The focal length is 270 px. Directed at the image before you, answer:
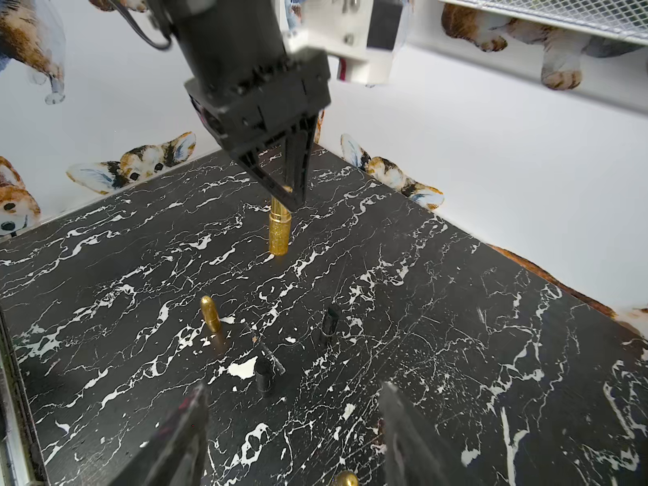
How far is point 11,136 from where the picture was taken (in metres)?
0.423

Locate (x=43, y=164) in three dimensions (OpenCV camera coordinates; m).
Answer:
(-0.543, -0.142, 0.471)

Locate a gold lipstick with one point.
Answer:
(278, 233)

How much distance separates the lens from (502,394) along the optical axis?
383 millimetres

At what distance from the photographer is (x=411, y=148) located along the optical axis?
0.611 m

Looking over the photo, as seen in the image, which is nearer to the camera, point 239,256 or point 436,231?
point 239,256

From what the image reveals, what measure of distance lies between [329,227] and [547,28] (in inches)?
16.21

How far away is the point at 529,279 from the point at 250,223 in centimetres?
51.5

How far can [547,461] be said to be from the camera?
0.341 m

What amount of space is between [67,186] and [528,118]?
2.822ft

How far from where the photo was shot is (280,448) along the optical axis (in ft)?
0.997

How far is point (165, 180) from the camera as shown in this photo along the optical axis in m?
0.585

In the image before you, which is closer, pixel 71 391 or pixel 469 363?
pixel 71 391

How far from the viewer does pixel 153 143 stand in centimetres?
60.0

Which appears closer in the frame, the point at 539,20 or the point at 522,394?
the point at 539,20

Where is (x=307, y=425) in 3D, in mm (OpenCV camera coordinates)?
(-22, 205, 323)

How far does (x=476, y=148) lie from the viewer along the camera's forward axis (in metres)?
0.529

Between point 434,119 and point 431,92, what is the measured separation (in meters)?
0.046
